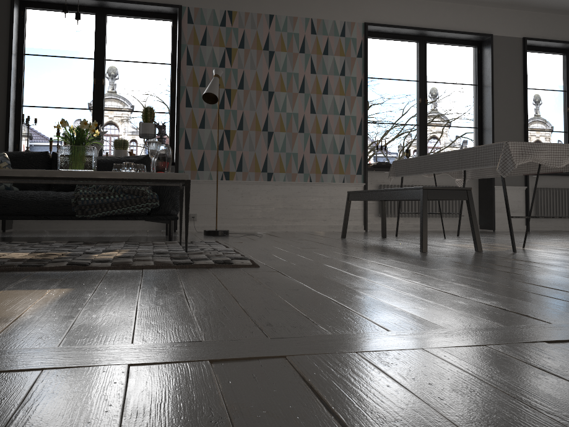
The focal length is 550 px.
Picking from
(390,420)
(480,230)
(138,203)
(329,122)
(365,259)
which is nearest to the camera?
(390,420)

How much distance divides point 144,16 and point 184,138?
1.55 meters

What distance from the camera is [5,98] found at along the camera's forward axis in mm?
5825

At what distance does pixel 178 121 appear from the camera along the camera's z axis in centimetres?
624

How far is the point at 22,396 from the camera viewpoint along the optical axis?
3.01 ft

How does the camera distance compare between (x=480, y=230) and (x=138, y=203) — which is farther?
(x=480, y=230)

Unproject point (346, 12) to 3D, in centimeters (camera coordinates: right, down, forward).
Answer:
(78, -252, 672)

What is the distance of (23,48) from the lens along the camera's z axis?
6.03m

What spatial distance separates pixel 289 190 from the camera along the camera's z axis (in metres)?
6.58

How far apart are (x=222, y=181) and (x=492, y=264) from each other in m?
3.85

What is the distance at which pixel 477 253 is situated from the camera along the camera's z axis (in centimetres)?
376

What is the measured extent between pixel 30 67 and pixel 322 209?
33559 mm

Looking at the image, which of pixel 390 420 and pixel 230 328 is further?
pixel 230 328

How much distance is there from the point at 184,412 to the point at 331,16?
6475 millimetres

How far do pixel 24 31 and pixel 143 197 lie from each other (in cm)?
302

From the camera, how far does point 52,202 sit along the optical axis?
14.3 ft

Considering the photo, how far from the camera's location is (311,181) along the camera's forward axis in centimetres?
665

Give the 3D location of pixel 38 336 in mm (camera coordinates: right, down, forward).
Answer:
(-586, 290, 1324)

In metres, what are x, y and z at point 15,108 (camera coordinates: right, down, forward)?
(-3.00, -1.17, 6.01)

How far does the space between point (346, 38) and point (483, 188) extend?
2.74 m

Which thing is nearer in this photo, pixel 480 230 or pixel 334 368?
pixel 334 368

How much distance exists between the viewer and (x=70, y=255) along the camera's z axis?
3149 millimetres

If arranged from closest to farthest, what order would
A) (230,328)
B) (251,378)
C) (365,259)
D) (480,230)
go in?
(251,378) → (230,328) → (365,259) → (480,230)
